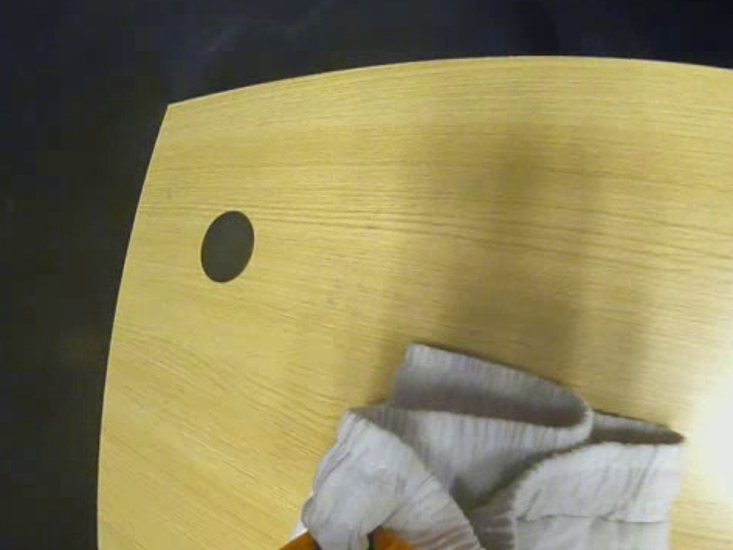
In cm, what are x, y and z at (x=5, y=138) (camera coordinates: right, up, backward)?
(-23.9, 11.3, -25.9)

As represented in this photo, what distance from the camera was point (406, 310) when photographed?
0.268 m

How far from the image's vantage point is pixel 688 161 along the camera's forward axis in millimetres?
205

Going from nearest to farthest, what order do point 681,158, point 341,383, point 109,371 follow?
point 681,158 < point 341,383 < point 109,371

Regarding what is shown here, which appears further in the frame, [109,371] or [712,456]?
[109,371]

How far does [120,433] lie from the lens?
37.6 cm

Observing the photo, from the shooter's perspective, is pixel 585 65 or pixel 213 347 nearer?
pixel 585 65

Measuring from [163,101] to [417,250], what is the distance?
0.319m

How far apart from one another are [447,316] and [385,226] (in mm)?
71

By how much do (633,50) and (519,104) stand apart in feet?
1.716

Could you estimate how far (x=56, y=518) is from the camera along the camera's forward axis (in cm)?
31.8

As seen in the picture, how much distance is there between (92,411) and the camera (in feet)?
1.225

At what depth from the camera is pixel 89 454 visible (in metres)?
0.367

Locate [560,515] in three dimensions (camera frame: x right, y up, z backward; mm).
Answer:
(88, -117, -183)

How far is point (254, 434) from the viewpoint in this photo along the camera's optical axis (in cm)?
30.3

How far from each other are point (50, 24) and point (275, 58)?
0.240 meters

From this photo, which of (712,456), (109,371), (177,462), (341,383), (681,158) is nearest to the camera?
(712,456)

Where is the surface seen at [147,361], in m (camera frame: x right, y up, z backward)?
(-0.179, -0.078, -0.372)

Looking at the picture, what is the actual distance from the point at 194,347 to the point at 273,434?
10.1cm

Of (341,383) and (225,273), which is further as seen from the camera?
(225,273)

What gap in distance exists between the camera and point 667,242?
0.206 m

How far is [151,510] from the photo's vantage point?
0.343 m

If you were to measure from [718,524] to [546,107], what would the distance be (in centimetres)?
25.7
